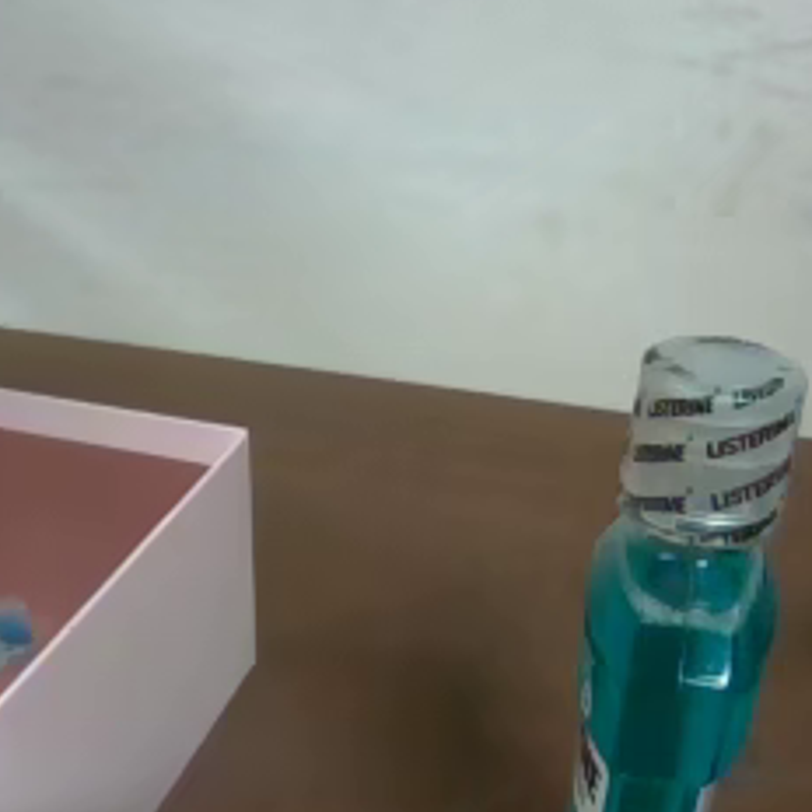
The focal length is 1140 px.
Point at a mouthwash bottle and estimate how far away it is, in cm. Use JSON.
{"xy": [680, 596], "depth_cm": 21.3}
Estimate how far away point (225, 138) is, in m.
0.605
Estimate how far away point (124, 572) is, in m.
0.291
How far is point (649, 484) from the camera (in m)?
0.211
